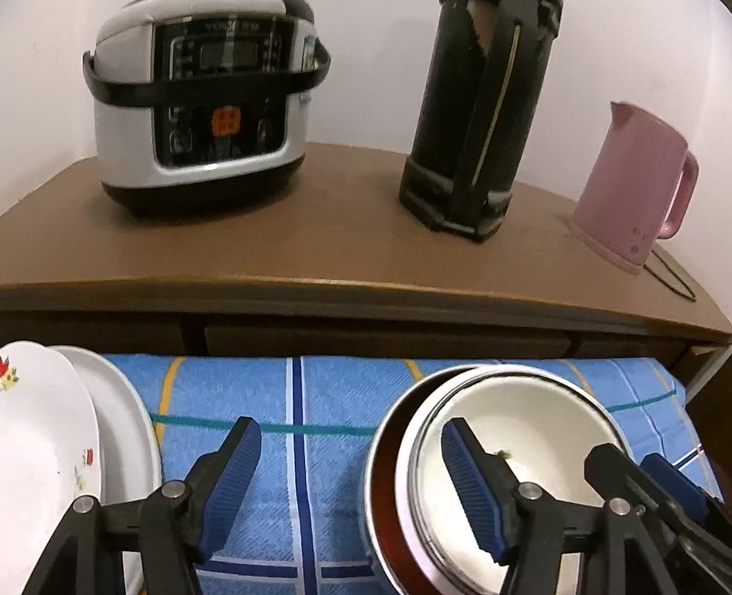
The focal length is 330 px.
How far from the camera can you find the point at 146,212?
0.772 feet

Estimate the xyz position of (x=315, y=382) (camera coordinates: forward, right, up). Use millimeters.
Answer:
(193, -30, -51)

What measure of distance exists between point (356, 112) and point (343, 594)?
579 millimetres

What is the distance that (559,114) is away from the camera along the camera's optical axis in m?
0.50

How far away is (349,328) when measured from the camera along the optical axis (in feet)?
0.75

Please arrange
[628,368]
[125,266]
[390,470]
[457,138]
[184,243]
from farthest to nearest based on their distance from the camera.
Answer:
[628,368], [457,138], [184,243], [125,266], [390,470]

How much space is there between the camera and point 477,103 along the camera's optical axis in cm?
21.5

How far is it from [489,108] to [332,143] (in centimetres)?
35.5

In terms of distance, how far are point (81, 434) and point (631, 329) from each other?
465mm

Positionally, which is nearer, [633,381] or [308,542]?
[308,542]

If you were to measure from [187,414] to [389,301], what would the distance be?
14.2 cm

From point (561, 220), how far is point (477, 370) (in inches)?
16.63

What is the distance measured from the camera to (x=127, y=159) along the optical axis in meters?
0.19

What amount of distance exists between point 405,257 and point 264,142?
0.464ft

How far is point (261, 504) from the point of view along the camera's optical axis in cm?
12.9

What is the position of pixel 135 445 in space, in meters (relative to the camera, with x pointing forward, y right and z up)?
(0.132, -0.122, -0.075)

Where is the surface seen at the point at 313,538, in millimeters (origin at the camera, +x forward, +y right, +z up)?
(121, -23, -109)

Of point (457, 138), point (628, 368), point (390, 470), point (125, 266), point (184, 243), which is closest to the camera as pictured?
point (390, 470)

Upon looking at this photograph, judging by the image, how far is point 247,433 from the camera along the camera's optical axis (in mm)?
103

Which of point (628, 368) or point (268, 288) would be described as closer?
point (268, 288)

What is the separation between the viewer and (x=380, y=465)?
0.11 m

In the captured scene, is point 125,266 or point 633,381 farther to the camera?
point 633,381

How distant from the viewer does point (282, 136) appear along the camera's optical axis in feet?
0.80
